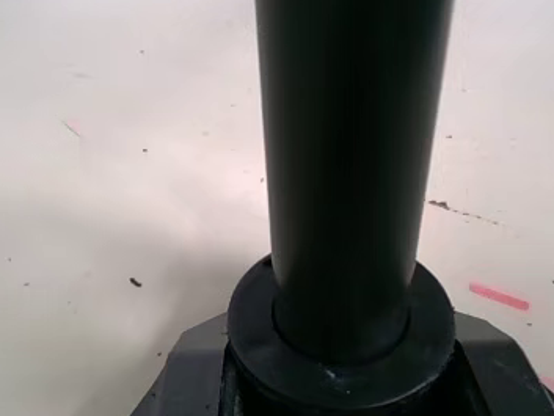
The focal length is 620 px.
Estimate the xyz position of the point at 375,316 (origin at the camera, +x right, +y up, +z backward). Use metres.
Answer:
(0.011, -0.012, -0.069)

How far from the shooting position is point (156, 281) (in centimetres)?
11.4

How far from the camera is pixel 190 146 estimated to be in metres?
0.142

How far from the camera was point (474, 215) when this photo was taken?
0.418 ft

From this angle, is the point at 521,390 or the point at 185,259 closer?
the point at 521,390

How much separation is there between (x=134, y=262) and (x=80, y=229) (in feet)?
0.047

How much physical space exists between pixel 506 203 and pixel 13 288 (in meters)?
0.099

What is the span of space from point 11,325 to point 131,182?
40mm

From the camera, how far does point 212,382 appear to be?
0.229 ft

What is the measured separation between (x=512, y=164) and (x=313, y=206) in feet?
0.303

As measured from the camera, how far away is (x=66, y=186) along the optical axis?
132mm

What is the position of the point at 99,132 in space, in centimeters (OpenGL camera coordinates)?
(-4.1, 1.7, -14.5)

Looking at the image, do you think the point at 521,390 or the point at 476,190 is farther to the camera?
the point at 476,190

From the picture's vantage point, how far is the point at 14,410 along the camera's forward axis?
0.312ft

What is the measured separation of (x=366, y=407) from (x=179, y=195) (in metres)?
0.075

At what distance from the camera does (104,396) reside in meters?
0.097

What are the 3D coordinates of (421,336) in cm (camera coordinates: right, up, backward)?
(1.7, -1.5, -7.4)

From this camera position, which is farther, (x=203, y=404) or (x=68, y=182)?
(x=68, y=182)

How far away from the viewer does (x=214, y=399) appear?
6.7cm

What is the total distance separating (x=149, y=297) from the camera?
0.367 ft

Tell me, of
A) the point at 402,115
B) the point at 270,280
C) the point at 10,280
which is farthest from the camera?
the point at 10,280

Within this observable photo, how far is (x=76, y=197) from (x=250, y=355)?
0.071 m

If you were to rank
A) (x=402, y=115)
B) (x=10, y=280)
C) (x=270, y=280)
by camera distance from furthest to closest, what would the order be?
(x=10, y=280)
(x=270, y=280)
(x=402, y=115)
